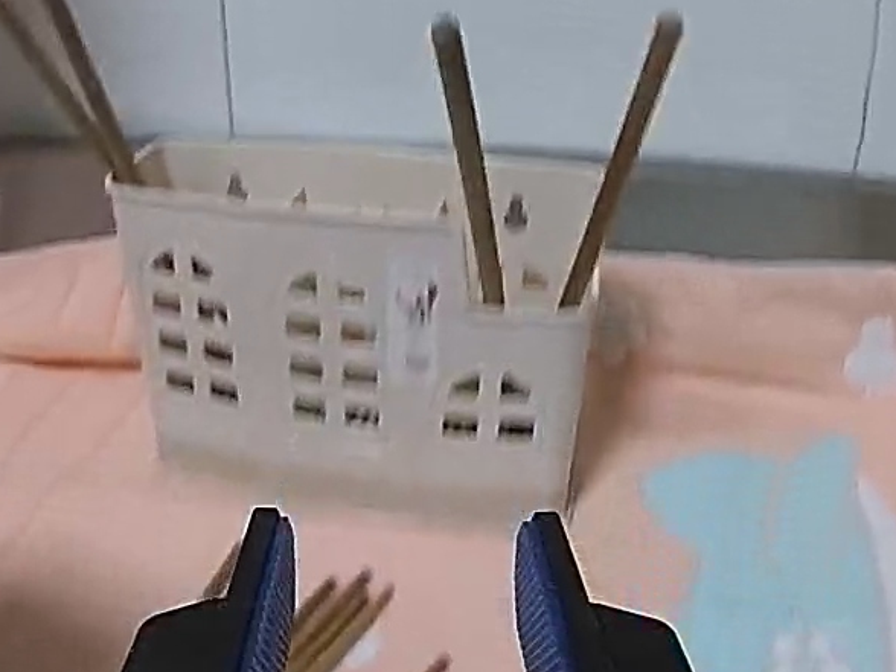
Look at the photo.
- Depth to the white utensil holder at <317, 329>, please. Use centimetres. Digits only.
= 35.9
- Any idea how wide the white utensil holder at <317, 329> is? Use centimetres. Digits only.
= 18.3
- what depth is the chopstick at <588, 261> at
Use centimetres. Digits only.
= 31.4
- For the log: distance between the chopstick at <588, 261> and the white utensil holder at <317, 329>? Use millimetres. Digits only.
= 108
